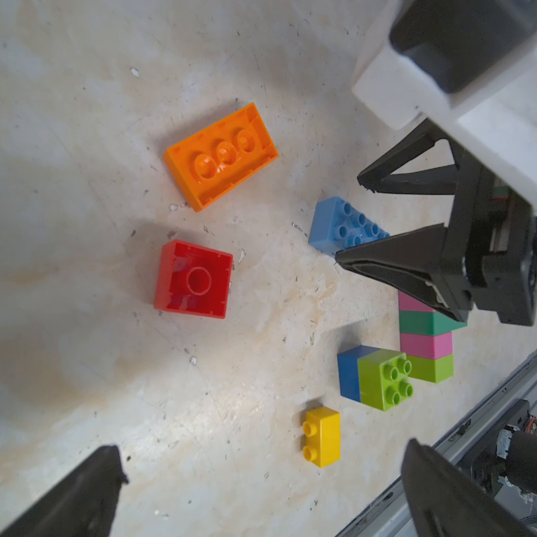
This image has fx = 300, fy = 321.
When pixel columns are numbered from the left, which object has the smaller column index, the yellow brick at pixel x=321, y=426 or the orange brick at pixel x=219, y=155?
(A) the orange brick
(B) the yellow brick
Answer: A
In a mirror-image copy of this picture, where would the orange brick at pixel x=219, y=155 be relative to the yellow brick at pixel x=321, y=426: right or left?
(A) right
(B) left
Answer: A
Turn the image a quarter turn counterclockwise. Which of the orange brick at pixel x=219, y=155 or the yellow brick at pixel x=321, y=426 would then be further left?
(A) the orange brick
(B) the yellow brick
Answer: A
